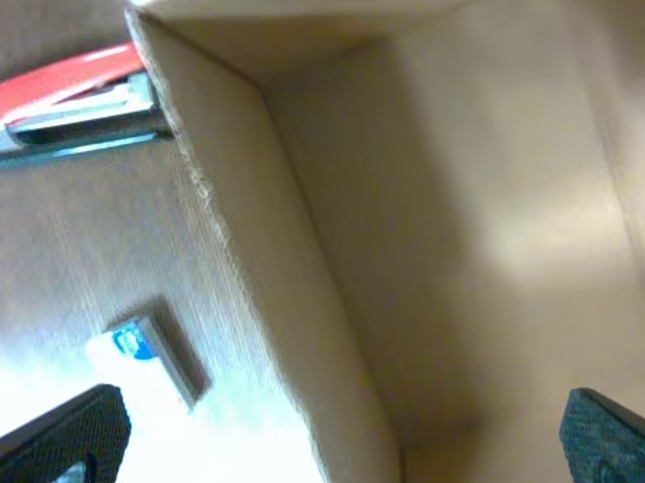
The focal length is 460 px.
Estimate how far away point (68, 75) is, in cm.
18.6
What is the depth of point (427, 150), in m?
0.20
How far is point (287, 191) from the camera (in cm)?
18.8
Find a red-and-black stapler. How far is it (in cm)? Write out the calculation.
Position in the image: (72, 109)
Edge pixels: (31, 71), (53, 160)
Size in pixels = √((53 - 31)² + (160 - 71)²) = 92 px
Actual size ≈ 3.7 cm
Distance from the camera = focal length · actual size / size in pixels = 460 · 3.7 / 92 = 18.5 cm
